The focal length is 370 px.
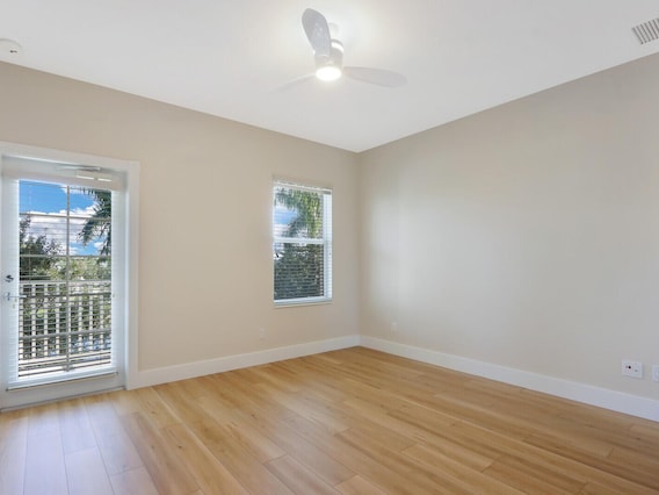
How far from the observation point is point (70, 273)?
3044mm

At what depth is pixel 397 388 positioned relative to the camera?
11.0 ft

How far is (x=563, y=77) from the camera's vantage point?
3084 millimetres

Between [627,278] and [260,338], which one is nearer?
[627,278]

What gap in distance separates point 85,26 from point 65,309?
2160 mm

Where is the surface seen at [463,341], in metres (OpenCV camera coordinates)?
(1.39, 0.97, 3.90)

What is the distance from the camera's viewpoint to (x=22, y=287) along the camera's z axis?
112 inches

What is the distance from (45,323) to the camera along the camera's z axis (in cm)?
293

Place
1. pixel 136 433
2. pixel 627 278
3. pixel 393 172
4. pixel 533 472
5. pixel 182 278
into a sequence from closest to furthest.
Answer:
pixel 533 472 → pixel 136 433 → pixel 627 278 → pixel 182 278 → pixel 393 172

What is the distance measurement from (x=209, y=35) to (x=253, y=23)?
0.34 meters

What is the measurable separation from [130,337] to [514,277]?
3.55 m

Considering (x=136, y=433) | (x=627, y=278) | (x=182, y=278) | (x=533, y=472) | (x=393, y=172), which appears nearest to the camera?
(x=533, y=472)

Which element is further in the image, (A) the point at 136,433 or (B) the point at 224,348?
(B) the point at 224,348

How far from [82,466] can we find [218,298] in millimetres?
1924

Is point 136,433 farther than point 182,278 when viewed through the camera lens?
No

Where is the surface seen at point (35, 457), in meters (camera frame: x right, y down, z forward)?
(-1.74, 1.24, 2.12)

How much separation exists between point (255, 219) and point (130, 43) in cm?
202

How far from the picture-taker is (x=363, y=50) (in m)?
2.66

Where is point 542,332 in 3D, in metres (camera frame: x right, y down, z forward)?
(1.86, 0.75, 3.32)

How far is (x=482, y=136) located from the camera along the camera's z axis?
3.78m

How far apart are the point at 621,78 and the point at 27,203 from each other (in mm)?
4758

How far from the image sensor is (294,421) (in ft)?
8.76

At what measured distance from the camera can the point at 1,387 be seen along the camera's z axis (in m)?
2.73
